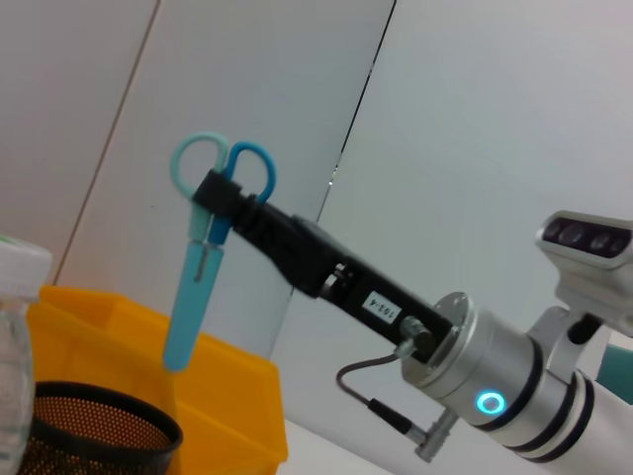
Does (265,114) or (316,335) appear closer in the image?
(265,114)

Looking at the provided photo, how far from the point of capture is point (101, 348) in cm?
39.8

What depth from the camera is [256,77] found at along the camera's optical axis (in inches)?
25.71

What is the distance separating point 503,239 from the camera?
754 mm

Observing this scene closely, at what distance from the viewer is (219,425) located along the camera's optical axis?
1.605 ft

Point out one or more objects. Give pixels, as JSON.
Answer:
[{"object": "scissors", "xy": [200, 282]}]

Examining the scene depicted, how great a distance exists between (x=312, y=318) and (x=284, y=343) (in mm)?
56

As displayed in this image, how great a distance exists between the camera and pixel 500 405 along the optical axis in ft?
1.064

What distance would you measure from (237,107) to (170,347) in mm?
342

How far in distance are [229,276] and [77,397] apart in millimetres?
395

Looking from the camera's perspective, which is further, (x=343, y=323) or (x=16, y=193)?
(x=343, y=323)

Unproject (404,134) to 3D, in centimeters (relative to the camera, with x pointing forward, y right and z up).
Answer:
(83.2, 13.0, 14.6)

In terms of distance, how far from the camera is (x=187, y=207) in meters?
0.618

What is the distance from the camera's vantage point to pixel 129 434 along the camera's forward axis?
33.6 centimetres

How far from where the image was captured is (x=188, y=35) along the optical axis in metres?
0.552

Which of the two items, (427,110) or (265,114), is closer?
(265,114)

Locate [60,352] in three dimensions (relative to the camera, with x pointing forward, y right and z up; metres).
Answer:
(0.412, -0.168, -0.077)
